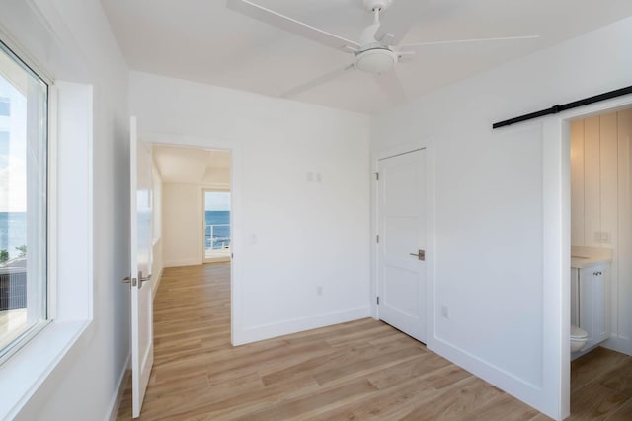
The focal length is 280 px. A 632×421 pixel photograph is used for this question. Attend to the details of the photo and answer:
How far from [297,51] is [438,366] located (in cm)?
297

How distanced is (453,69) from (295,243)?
2.31m

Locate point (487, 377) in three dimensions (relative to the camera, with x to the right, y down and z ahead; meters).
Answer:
(1.44, 1.40, 2.31)

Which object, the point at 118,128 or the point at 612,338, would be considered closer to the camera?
the point at 118,128

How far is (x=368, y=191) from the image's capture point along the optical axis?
144 inches

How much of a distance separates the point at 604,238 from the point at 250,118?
3834 mm

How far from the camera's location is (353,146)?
3.57 metres

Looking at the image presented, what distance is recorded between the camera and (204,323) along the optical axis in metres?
3.42

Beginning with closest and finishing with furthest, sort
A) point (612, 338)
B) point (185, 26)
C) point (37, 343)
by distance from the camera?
point (37, 343)
point (185, 26)
point (612, 338)

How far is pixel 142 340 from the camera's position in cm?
210

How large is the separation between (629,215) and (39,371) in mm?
4323

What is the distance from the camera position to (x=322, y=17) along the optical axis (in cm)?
172

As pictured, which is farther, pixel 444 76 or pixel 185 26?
pixel 444 76

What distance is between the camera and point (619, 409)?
1910mm

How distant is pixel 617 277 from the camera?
2.66 m

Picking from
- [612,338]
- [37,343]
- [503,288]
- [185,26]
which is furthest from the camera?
[612,338]

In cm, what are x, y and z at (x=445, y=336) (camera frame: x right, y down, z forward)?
(126, 123, 268)

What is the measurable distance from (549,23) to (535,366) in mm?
2348

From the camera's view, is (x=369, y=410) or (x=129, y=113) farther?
(x=129, y=113)

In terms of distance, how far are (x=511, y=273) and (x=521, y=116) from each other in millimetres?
1215

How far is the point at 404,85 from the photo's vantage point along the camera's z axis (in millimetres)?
2697

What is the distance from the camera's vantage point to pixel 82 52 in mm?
1311

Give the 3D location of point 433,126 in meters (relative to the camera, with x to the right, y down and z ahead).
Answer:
(1.20, -0.86, 2.82)
